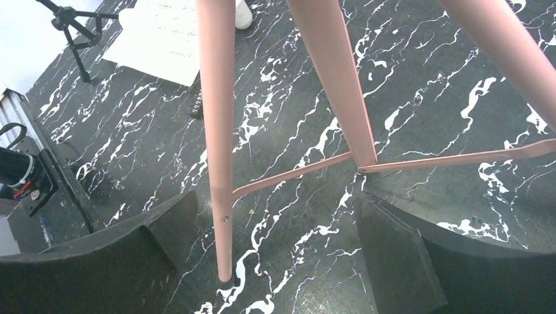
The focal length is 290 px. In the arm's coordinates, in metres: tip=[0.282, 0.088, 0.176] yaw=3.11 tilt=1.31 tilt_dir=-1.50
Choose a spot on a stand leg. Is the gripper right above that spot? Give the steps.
Stand leg: at (221, 67)
Where the gripper would land: (334, 239)
Offset right in the image ~ 0.004 m
Offset up in the image ~ 0.030 m
Image right, in the arm's axes = (cos(yaw), sin(yaw)) = (cos(3.11), sin(3.11)) = (-1.000, 0.032)
Image up, in the arm's axes = (-sin(yaw), cos(yaw)) = (-0.032, -1.000)
Move = offset right * image right + offset up * image up = 0.004 * (-1.000, 0.032) + 0.030 * (-0.032, -1.000) = (-0.005, -0.030) m
Goal = tip + move = (0.282, 0.088) + (-0.005, -0.030) = (0.277, 0.058) m
Length of the move = sqrt((-0.005)**2 + (-0.030)**2) = 0.030 m
Lined up (within 0.02 m)? 0.030 >= 0.02, so no
